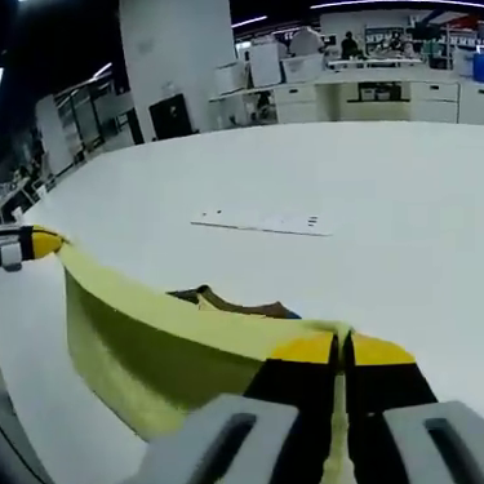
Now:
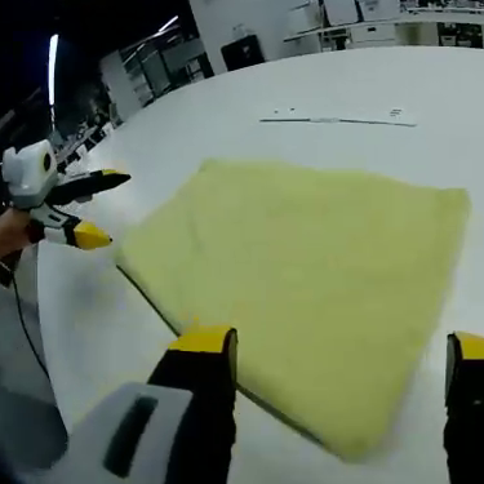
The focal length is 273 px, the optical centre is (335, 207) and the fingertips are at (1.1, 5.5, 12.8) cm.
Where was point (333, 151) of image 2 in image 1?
[261, 268]
